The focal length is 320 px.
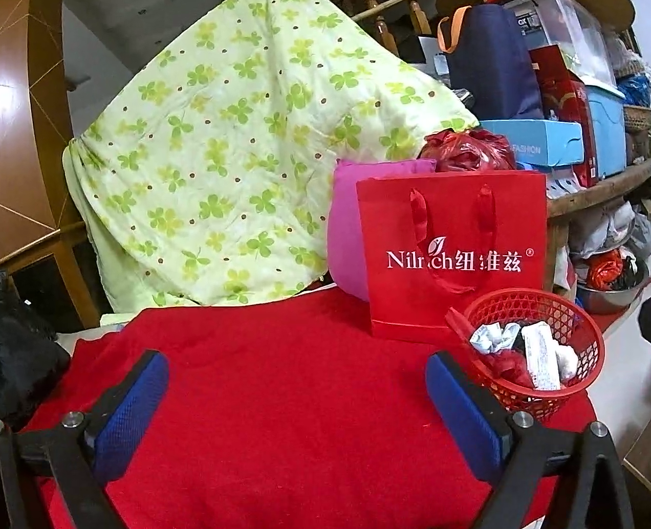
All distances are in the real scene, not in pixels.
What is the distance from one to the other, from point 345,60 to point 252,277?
0.804 metres

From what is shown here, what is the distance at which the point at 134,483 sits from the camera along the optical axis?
358mm

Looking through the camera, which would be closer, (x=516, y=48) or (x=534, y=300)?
(x=534, y=300)

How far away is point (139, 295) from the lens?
1086 millimetres

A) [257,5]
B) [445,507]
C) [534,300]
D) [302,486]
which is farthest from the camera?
[257,5]

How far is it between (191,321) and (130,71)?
3.862 meters

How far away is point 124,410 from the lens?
7.1 cm

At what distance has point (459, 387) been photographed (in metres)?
0.091

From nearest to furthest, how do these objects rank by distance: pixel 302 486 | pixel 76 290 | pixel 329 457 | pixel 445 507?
pixel 445 507, pixel 302 486, pixel 329 457, pixel 76 290

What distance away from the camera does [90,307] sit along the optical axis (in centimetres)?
93.0

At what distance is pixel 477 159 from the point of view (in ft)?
1.835

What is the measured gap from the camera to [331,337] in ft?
2.336

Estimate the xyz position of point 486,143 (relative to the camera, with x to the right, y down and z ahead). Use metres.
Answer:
(0.360, -0.262, 0.591)

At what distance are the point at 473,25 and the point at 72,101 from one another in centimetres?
441.1

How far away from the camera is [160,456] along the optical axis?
0.424 m

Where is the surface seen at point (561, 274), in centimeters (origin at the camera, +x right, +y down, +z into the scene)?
(74.2, 3.3, 77.7)

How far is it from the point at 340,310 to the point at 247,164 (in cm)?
67.1

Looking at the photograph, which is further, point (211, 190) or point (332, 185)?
point (211, 190)

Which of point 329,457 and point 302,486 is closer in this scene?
point 302,486

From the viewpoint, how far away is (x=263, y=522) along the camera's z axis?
303 mm

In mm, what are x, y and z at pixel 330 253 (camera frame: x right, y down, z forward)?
(16, -32, 915)

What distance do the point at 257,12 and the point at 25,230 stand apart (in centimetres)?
128.3

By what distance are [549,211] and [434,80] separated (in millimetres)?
482
